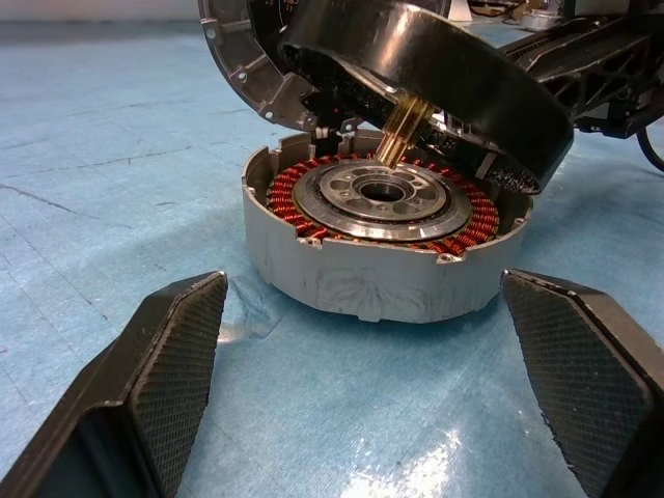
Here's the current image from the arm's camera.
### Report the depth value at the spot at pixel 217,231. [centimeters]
~15.3 centimeters

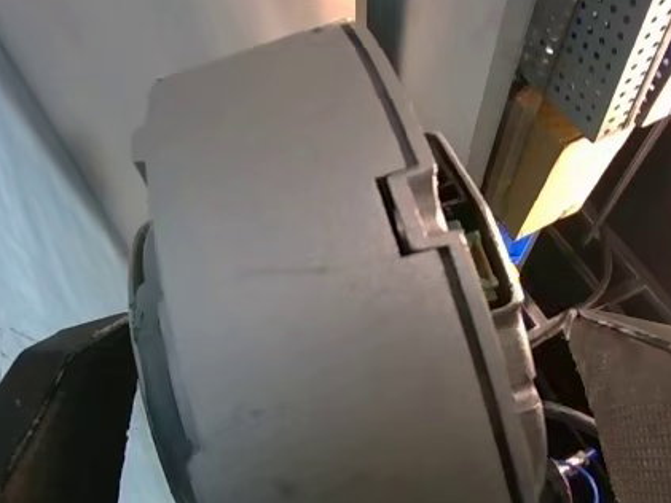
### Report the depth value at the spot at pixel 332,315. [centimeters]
~6.7 centimeters

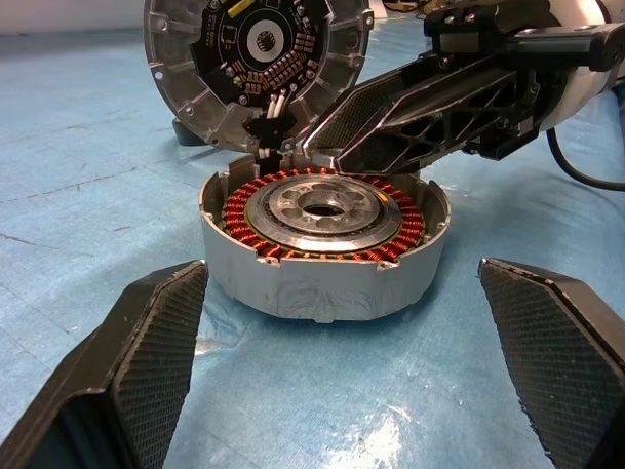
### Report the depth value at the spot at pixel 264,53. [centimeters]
~15.7 centimeters

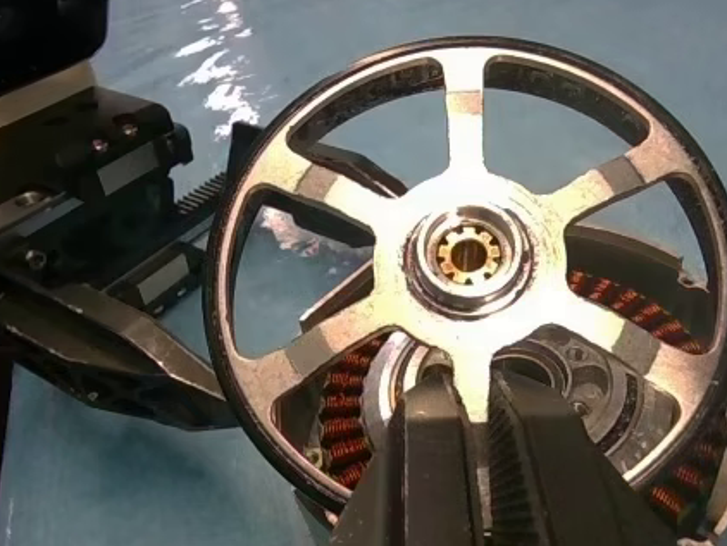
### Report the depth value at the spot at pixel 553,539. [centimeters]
~6.2 centimeters

